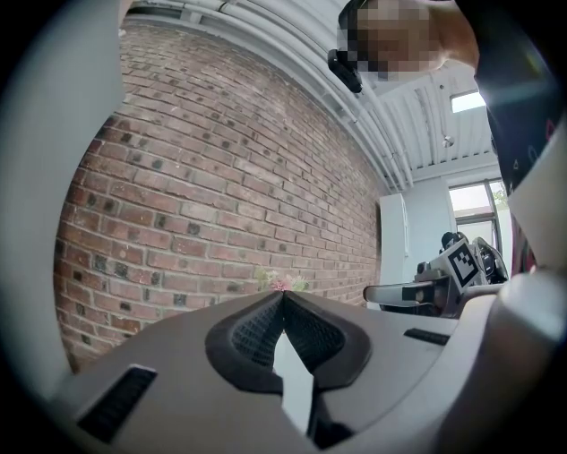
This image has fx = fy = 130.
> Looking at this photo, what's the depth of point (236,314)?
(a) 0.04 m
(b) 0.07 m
(b)
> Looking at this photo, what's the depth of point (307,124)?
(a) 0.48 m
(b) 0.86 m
(b)
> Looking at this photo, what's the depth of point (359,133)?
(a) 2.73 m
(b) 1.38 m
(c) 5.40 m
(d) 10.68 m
(b)
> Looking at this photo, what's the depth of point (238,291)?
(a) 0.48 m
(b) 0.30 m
(a)
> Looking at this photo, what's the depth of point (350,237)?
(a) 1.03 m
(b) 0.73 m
(a)
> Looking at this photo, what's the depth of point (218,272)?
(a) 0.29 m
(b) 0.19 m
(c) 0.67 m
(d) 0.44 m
(d)
